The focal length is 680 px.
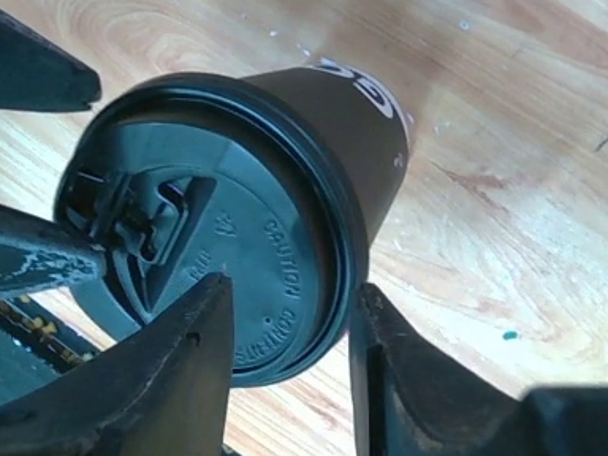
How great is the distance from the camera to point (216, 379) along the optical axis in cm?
12.5

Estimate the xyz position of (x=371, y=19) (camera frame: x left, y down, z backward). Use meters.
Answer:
(-0.025, -0.079, -0.253)

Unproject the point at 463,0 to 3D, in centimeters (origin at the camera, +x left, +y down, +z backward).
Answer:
(-5.7, -8.1, -23.8)

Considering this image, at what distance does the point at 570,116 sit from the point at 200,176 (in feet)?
0.47

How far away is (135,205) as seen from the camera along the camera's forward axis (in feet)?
0.59

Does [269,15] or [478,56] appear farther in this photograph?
[269,15]

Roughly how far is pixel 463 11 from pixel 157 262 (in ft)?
0.46

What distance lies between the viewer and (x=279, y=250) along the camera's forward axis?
167 millimetres

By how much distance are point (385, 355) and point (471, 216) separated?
181 millimetres

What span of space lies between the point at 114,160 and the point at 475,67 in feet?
0.45

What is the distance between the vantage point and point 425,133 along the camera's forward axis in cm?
26.2

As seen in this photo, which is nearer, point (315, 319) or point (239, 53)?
point (315, 319)

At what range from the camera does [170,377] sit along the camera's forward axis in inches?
3.57

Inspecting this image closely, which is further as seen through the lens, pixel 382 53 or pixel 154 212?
pixel 382 53

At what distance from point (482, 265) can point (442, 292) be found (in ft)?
0.07

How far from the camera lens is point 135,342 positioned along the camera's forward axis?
0.10m

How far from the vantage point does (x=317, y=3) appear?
259 millimetres

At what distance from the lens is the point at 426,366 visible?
0.09m

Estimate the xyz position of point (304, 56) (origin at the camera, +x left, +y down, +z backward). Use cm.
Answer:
(0.0, -6.9, -26.9)

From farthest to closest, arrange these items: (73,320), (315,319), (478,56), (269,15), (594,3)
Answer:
(73,320) → (269,15) → (478,56) → (594,3) → (315,319)

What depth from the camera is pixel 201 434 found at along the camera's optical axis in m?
0.11

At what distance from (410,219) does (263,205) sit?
0.415ft

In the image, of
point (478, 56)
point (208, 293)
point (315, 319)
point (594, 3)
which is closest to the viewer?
point (208, 293)
